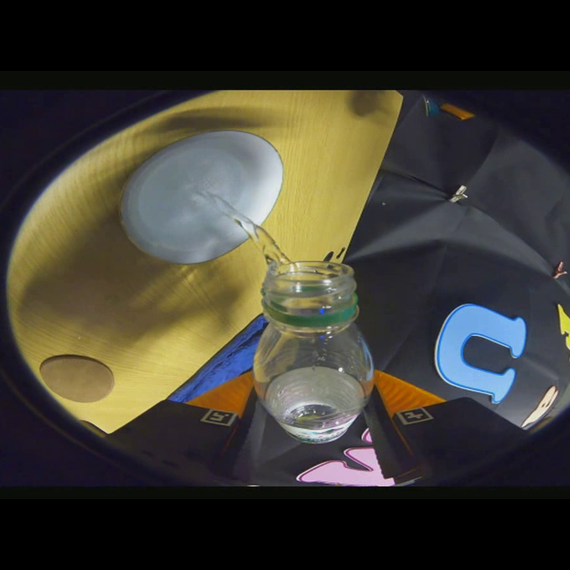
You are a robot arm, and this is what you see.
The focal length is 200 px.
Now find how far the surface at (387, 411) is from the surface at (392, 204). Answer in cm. 66.1cm
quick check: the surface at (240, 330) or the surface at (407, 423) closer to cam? The surface at (407, 423)
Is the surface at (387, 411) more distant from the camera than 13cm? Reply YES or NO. NO
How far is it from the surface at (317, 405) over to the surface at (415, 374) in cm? 36.9cm
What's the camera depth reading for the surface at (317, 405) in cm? 7.9cm
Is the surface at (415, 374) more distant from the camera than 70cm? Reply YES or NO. NO
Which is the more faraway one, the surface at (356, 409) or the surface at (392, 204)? The surface at (392, 204)
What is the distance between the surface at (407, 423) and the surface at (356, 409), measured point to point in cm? 3.7cm
